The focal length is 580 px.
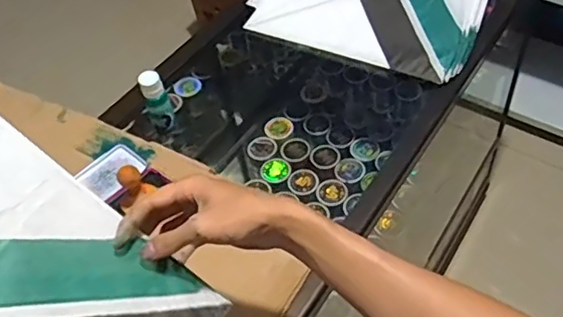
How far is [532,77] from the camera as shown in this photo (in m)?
2.009

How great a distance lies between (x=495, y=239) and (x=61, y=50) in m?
2.093

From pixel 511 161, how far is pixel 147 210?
177.4cm

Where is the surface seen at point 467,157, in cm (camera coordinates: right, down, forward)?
(49.3, -0.3, 148.8)

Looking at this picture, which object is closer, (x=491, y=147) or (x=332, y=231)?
(x=332, y=231)

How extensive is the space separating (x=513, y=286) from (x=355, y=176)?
4.899 ft

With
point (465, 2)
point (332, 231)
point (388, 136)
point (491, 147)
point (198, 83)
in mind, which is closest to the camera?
point (332, 231)

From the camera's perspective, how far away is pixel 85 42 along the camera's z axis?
2736mm

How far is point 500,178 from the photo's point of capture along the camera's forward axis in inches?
81.81

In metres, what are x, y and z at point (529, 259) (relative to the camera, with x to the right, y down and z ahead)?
(0.958, 0.390, 2.159)

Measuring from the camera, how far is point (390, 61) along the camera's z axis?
91.2cm

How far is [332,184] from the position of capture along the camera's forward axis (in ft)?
3.459

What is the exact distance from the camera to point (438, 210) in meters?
1.333

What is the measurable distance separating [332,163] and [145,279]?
61.3cm

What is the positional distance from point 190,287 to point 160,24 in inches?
88.34

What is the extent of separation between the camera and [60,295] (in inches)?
19.40

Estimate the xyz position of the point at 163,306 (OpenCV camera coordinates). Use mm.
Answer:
(-101, 129, 522)

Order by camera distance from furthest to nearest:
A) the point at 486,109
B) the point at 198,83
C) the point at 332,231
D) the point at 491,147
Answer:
the point at 486,109, the point at 491,147, the point at 198,83, the point at 332,231

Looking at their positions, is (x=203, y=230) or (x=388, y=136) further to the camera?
(x=388, y=136)

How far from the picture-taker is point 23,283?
0.483 metres

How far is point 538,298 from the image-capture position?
221.6 centimetres

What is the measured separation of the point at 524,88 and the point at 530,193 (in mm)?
385

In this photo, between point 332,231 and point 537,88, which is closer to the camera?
point 332,231
